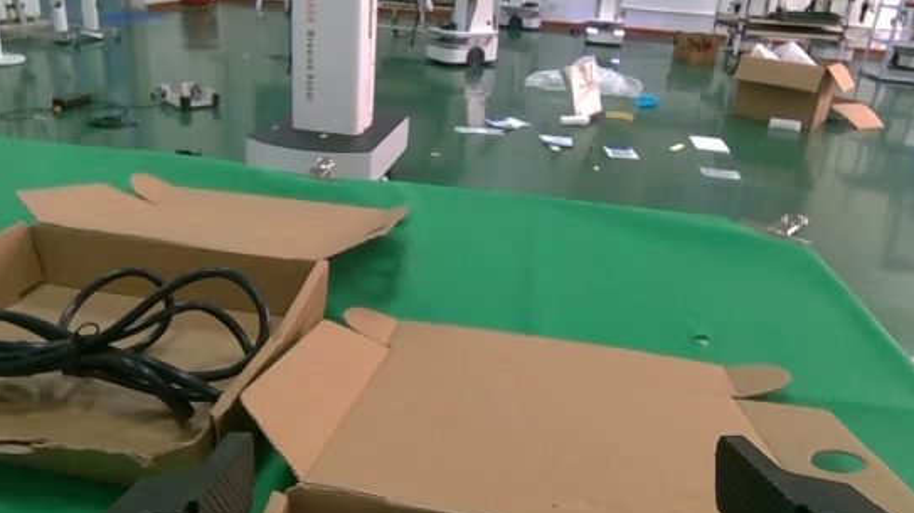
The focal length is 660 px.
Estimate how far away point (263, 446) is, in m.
0.376
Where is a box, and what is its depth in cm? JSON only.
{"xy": [96, 429], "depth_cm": 38.1}
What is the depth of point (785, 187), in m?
3.346
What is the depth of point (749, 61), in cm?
465.0
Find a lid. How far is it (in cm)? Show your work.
Position in the image: (207, 219)
Endpoints: (21, 192), (373, 237)
Size in the image = sqrt((373 - 21)^2 + (237 - 192)^2) = 355 px
Physical size: about 31.0 cm
Distance = focal length * physical size / size in the image = 660 * 31.0 / 355 = 57.6 cm
